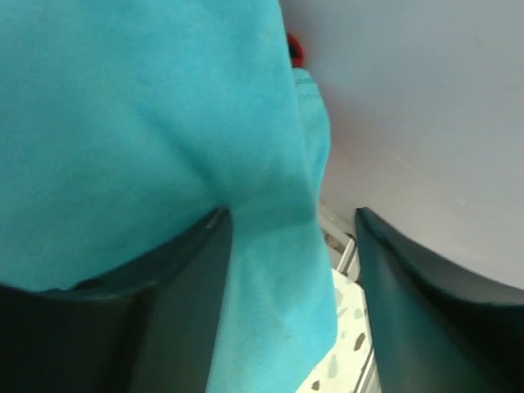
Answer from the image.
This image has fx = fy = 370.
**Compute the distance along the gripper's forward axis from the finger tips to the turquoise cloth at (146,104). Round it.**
1 centimeter ahead.

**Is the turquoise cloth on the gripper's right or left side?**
Left, no doubt.

